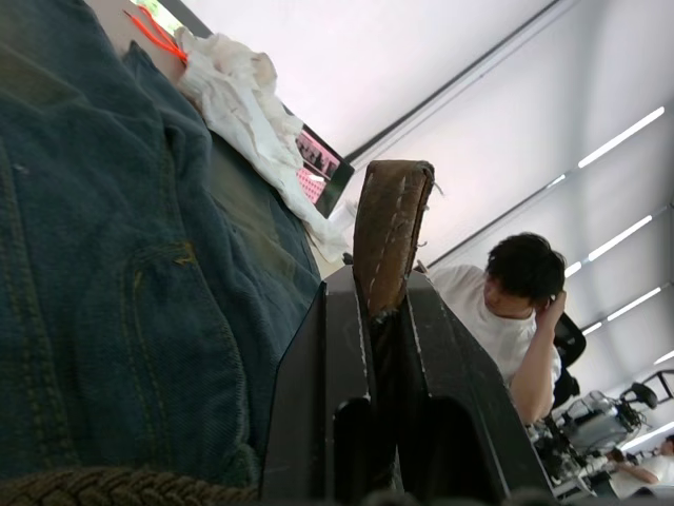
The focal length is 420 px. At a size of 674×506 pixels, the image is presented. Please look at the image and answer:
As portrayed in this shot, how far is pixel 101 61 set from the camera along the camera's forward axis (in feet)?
0.979

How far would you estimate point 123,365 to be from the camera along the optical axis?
162 millimetres

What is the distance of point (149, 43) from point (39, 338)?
43.0 centimetres

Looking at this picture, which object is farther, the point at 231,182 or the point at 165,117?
the point at 231,182

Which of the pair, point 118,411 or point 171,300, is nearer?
point 118,411

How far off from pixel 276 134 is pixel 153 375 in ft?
1.692

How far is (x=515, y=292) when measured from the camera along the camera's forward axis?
1026 mm

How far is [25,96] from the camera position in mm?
213

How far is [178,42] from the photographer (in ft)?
1.822

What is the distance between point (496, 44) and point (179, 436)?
1.451 m

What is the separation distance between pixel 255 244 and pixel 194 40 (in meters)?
0.355

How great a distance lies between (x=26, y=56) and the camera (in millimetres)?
236

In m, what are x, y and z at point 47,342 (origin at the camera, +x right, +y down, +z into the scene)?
(-0.101, 0.031, 0.144)

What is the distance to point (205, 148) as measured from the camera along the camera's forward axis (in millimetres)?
327

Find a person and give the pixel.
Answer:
[504,315]

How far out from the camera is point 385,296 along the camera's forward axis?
0.244 feet

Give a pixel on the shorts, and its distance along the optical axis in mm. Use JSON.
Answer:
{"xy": [116, 265], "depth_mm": 192}

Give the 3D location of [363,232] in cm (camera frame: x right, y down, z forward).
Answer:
(0.5, -0.4, 7.9)

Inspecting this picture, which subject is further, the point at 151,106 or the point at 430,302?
the point at 151,106
